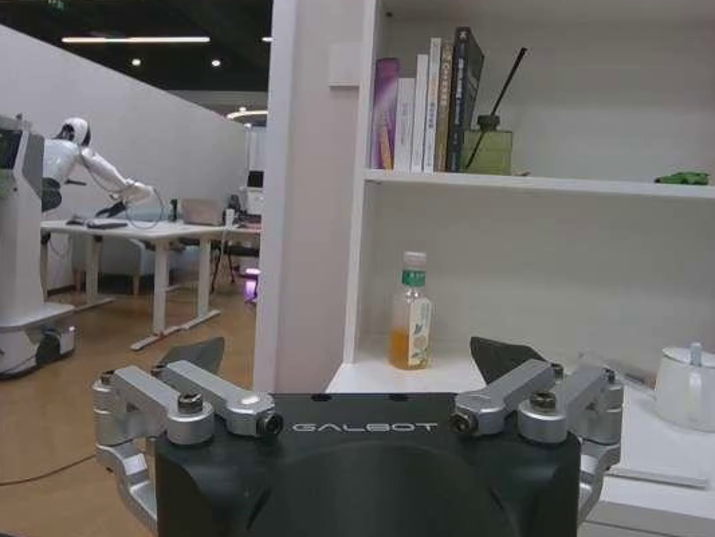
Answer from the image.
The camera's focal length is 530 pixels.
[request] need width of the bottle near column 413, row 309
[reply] 2.7 in
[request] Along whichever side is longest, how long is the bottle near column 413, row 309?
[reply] 7.9 in
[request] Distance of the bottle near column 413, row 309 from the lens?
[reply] 35.6 in
